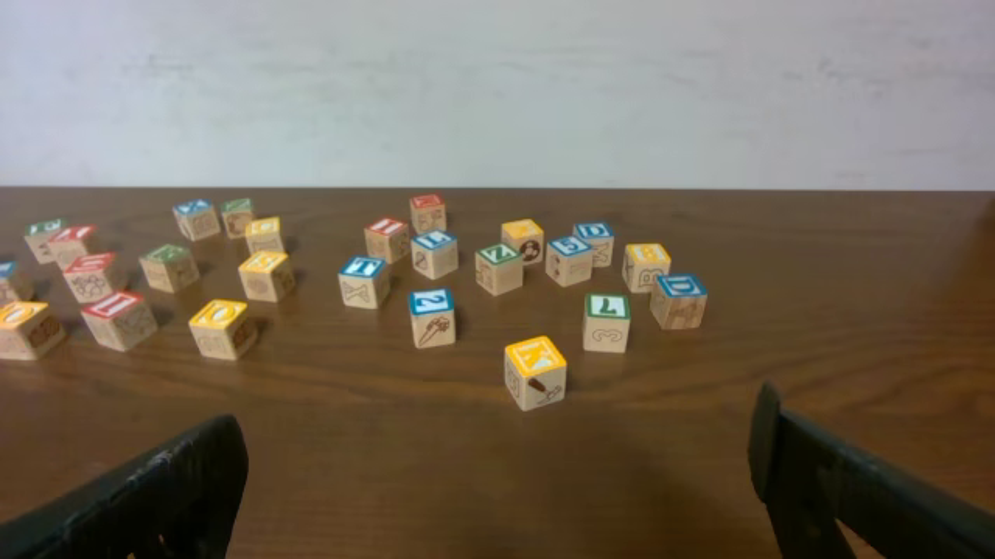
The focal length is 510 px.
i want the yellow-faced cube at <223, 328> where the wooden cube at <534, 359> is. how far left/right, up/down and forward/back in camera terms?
Right 208 mm, down 16 mm, back 31 mm.
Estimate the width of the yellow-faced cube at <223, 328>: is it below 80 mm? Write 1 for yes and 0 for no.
1
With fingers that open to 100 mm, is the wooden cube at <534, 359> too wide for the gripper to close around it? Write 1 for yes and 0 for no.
0
